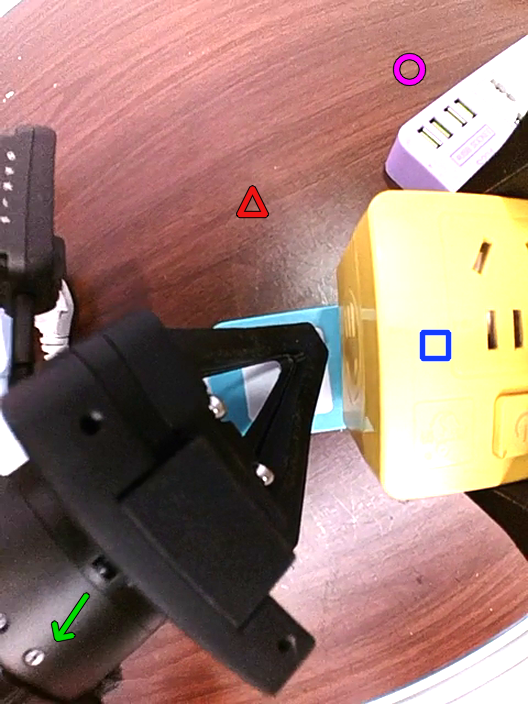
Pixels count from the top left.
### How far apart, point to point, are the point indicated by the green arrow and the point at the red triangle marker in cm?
~18.7 centimetres

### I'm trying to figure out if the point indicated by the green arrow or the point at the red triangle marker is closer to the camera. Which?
The point indicated by the green arrow

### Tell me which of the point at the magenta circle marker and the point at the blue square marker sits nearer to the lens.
The point at the blue square marker

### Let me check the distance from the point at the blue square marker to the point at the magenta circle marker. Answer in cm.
~20.9 centimetres

